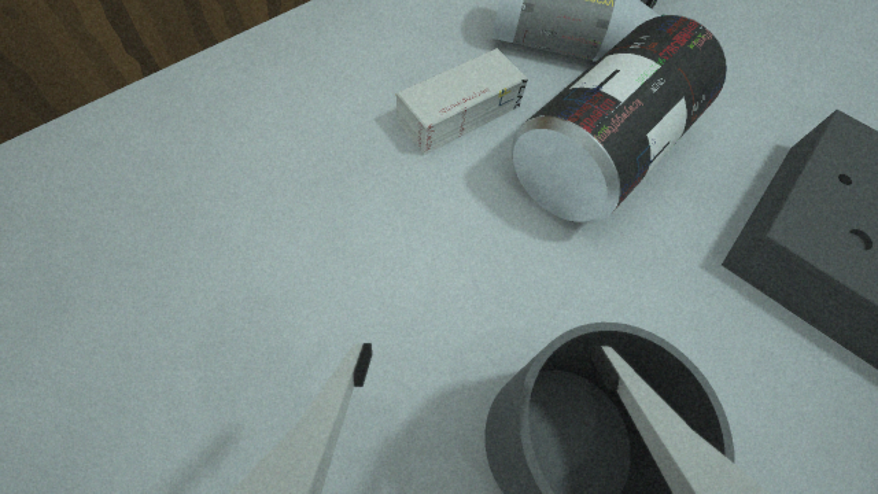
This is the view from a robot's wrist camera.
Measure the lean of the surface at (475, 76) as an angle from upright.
roughly 90 degrees

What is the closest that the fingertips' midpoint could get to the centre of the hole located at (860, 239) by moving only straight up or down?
roughly 22.0 cm

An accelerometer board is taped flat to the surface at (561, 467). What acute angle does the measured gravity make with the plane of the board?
roughly 90 degrees

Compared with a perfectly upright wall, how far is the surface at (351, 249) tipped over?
roughly 90 degrees

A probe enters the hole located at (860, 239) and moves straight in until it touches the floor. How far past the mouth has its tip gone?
roughly 0.4 cm

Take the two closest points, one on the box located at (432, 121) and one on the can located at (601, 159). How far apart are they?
roughly 2.7 cm

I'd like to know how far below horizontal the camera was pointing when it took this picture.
roughly 63 degrees

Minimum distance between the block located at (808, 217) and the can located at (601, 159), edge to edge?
roughly 5.9 cm

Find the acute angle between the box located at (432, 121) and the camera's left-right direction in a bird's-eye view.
roughly 35 degrees

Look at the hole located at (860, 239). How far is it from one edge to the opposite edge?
roughly 1.2 cm

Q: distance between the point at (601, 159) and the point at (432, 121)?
roughly 9.8 cm

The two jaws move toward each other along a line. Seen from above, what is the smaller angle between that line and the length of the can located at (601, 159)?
roughly 47 degrees

